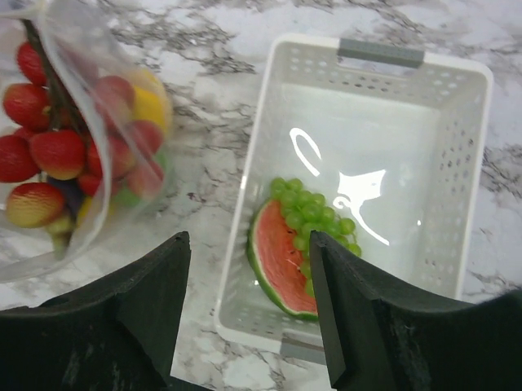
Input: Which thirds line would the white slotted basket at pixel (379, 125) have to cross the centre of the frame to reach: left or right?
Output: left
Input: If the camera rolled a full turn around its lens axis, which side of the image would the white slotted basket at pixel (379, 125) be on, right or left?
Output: right
